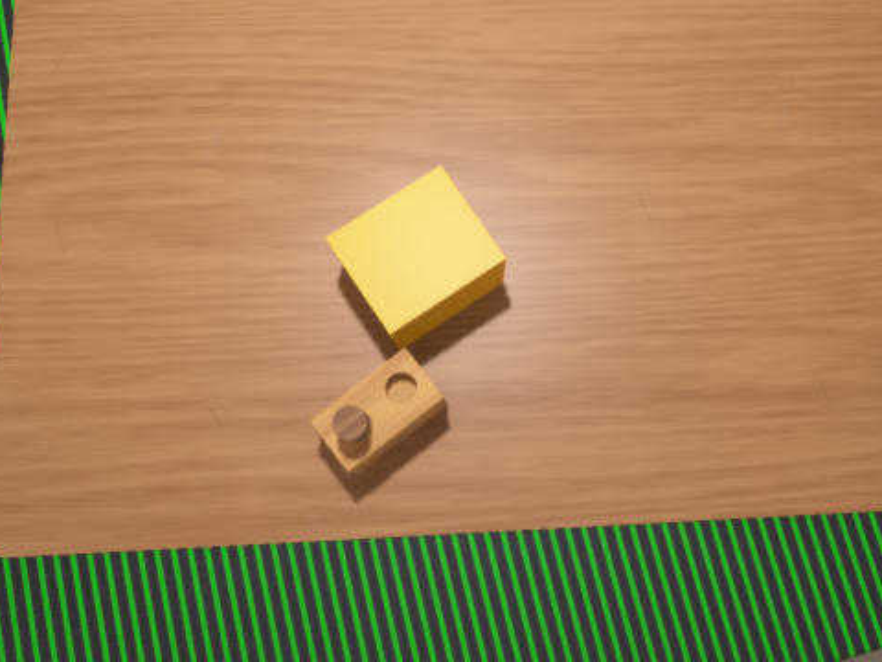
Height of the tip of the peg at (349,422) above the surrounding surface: 0.8 inches
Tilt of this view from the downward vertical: 11°
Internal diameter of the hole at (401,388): 0.7 inches
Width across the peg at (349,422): 0.7 inches
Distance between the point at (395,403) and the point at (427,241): 3.3 inches
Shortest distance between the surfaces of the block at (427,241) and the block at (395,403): 0.3 inches
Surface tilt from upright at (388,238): 90°
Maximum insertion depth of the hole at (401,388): 0.4 inches
